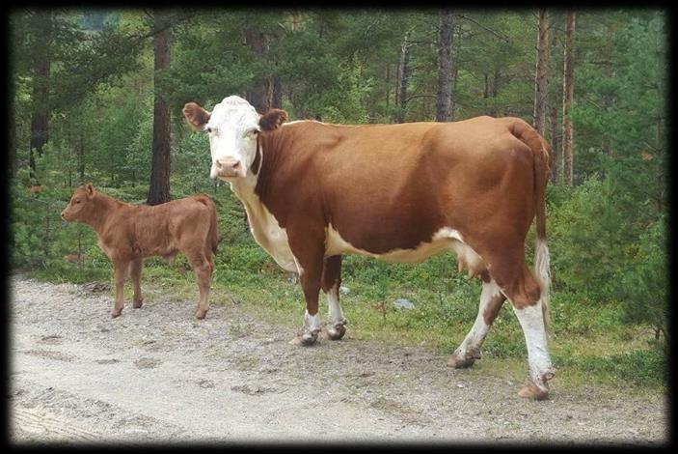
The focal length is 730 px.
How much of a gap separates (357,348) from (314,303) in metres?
0.69

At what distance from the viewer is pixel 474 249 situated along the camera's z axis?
6238 millimetres

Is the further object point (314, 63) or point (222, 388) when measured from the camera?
point (314, 63)

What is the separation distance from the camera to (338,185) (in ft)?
23.3

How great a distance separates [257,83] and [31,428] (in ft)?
32.0

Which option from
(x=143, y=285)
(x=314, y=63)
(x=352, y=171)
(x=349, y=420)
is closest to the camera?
(x=349, y=420)

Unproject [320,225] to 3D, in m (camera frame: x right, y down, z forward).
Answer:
(-0.18, -0.01, 7.33)

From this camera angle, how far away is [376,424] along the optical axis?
5.61 meters

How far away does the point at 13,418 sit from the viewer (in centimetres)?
581

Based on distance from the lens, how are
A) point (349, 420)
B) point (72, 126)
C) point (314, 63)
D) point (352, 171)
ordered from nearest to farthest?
point (349, 420)
point (352, 171)
point (314, 63)
point (72, 126)

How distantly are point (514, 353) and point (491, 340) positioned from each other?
24.6 inches

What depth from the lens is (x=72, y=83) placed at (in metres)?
14.9

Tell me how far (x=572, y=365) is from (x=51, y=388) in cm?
490

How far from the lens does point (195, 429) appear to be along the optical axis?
5.55 meters

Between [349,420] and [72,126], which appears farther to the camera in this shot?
[72,126]

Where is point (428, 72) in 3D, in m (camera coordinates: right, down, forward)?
(3.88, -6.66, 31.48)

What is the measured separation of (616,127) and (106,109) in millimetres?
31002

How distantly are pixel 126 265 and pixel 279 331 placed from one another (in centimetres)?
237

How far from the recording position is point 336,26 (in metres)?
15.2

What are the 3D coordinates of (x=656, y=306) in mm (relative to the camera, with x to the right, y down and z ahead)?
(2717, 681, 6227)

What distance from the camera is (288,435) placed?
540 cm

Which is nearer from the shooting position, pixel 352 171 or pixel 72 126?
pixel 352 171

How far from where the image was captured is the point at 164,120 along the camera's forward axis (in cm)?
1756
